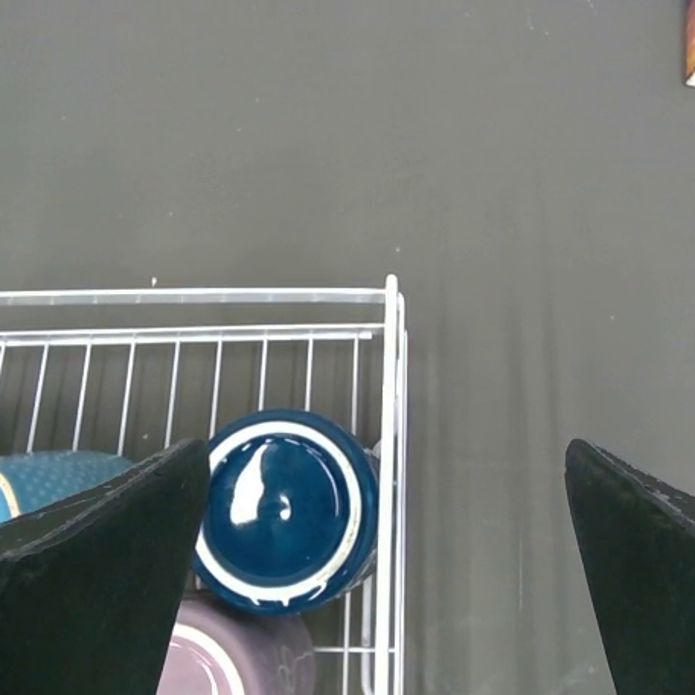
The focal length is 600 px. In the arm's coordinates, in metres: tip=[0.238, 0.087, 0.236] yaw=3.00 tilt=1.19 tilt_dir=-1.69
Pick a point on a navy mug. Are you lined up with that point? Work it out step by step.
Navy mug: pixel (284, 511)
Spot straight below the gripper: (407, 515)
Gap right in the image ≈ -0.048 m
Gap up in the image ≈ -0.007 m
Image right, in the arm's axes = (cos(yaw), sin(yaw)) = (cos(3.00), sin(3.00)) = (-0.990, 0.141)
Image up, in the arm's axes = (-sin(yaw), cos(yaw)) = (-0.141, -0.990)
Move = gap right × image right + gap up × image up = -0.048 × (-0.990, 0.141) + (-0.007) × (-0.141, -0.990) = (0.049, 0.000) m
Goal = tip + move = (0.238, 0.087) + (0.049, 0.000) = (0.287, 0.087) m
Length of the move = √(0.049² + 0.000²) = 0.049 m
Lined up (within 0.02 m)? 0.049 ≥ 0.02, so no
